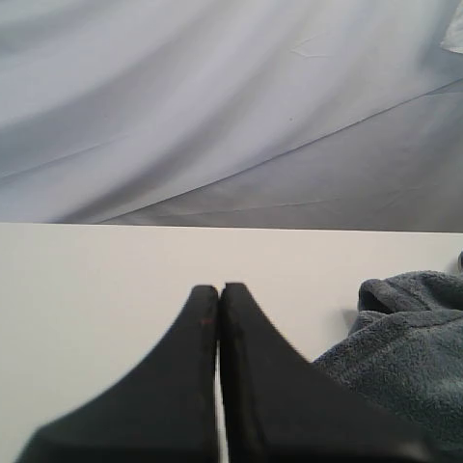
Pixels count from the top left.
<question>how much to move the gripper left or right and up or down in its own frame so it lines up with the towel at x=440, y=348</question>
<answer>right: 10.3 cm / down: 6.8 cm</answer>
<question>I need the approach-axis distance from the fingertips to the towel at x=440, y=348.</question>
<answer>8.7 cm</answer>
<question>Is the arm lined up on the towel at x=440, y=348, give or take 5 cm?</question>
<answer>no</answer>
